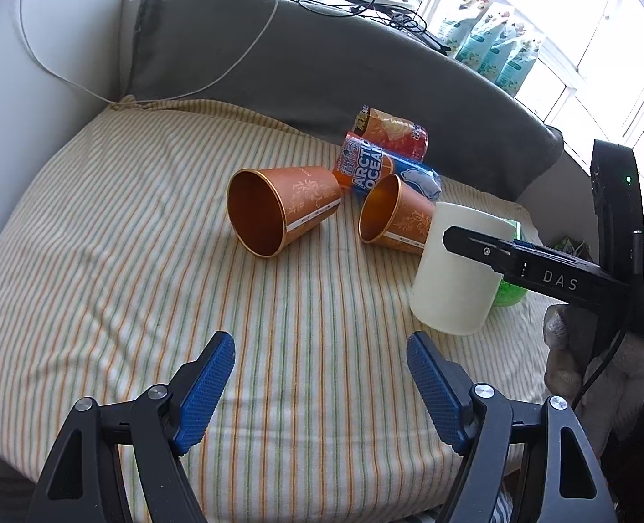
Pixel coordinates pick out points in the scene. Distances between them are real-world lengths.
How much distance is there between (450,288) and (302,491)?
0.17 m

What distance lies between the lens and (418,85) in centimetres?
35.0

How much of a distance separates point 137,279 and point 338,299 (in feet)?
0.52

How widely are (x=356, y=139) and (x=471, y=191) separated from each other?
261 millimetres

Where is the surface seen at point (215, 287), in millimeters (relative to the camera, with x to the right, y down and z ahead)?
(-79, 19, 196)

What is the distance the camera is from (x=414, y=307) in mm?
208

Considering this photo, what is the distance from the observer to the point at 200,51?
11.77 inches

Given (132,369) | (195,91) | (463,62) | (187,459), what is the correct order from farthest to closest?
1. (463,62)
2. (195,91)
3. (132,369)
4. (187,459)

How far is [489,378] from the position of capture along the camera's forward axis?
0.707ft

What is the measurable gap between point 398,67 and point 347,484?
0.48 metres

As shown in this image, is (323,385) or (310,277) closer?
(323,385)

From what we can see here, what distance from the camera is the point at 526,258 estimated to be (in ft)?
0.36

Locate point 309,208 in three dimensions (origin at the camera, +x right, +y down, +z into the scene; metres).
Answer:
(-0.010, -0.040, 0.211)

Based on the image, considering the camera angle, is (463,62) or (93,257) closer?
(93,257)

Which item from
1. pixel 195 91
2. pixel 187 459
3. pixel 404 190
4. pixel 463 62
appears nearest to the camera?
pixel 187 459

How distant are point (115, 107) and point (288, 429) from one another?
488 millimetres

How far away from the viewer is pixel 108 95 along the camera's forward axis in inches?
12.16

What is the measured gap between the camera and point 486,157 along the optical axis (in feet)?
1.45

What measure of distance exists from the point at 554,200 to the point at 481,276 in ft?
1.95

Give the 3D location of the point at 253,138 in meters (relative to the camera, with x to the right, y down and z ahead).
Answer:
(-0.088, -0.160, 0.332)

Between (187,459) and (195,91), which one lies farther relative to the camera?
(195,91)

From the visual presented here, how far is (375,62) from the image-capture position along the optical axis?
326mm

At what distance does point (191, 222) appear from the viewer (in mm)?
226
